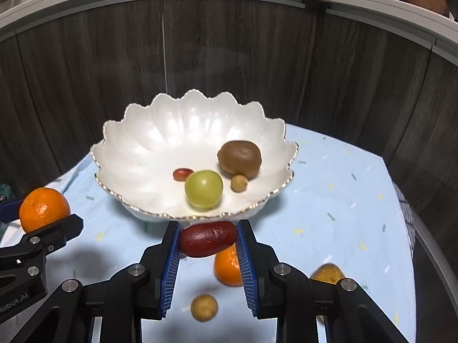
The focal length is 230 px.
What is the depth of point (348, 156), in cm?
38.3
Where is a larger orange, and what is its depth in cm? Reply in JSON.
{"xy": [44, 205], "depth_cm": 13.0}
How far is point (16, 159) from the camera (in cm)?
56.7
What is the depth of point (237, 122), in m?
0.393
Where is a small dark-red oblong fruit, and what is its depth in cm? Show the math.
Location: (201, 239)
Edges: (205, 222), (209, 255)
Span in the image = √((209 − 205)² + (255 − 222)²) = 33 px
True span ≈ 1.7 cm
Distance = focal length × true span / span in the image = 230 × 1.7 / 33 = 11.8 cm
